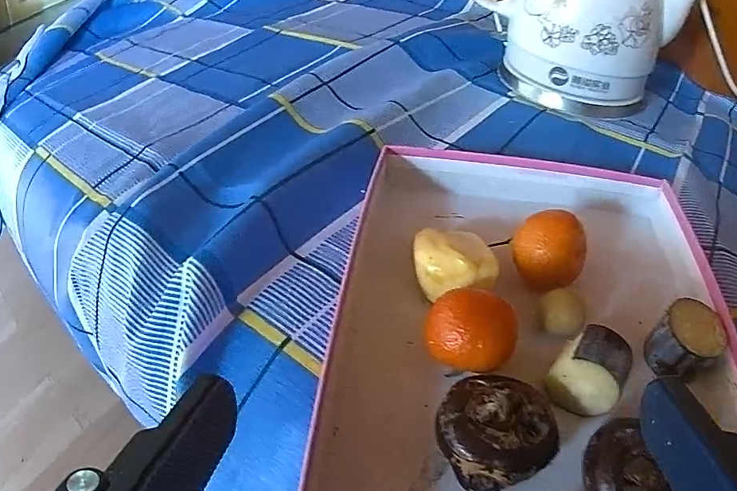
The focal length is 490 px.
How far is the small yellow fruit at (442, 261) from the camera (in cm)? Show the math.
Physical span ≈ 3.8 cm
Opposite edges: (415, 268), (490, 249)
Span in the image = √((490 − 415)² + (268 − 249)²) = 77 px
Distance = focal length × physical span / span in the image = 490 × 3.8 / 77 = 24.2 cm
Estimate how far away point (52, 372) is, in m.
0.691
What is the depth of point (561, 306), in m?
0.222
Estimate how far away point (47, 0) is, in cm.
257.4
